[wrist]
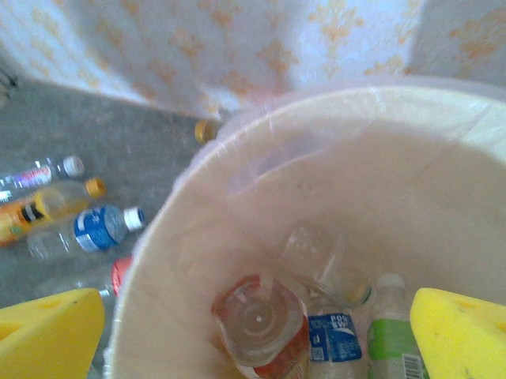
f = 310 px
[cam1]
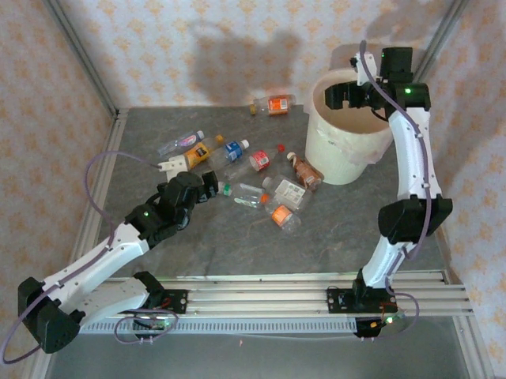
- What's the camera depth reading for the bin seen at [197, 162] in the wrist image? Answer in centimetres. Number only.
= 17.7
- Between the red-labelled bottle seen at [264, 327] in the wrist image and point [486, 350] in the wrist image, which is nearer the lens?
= point [486, 350] in the wrist image
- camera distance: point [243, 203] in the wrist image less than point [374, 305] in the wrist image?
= yes
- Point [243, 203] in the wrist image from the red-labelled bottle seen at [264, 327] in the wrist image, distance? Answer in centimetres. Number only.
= 9.1
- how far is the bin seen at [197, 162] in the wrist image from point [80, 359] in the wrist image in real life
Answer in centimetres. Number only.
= 11.3
